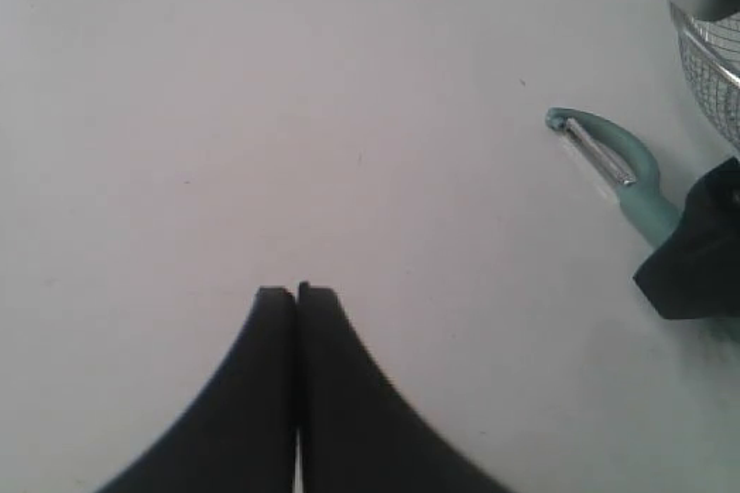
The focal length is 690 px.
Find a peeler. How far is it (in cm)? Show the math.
Location: (651, 214)
Endpoints: (605, 177), (644, 144)
Size in pixels = sqrt((644 - 605)^2 + (177 - 144)^2) = 51 px
True size: about 2.5 cm
Depth = focal length * true size / size in pixels = 690 * 2.5 / 51 = 33.8 cm
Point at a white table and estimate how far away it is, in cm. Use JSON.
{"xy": [120, 57], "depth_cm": 40.6}
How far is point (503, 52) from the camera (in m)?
0.430
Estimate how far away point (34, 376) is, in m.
0.252
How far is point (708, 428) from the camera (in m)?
0.250
